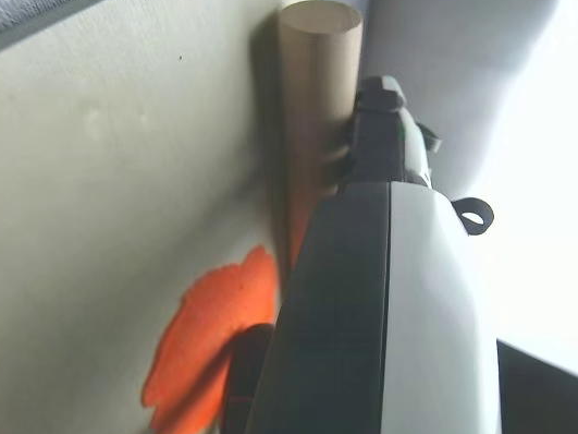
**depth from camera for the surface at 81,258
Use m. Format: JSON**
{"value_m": 0.082}

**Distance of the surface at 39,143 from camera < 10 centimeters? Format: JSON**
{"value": true}

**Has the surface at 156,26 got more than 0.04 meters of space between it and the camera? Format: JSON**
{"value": true}

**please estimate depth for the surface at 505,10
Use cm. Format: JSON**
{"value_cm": 18.1}

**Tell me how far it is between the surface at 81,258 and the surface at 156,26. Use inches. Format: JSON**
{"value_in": 2.1}

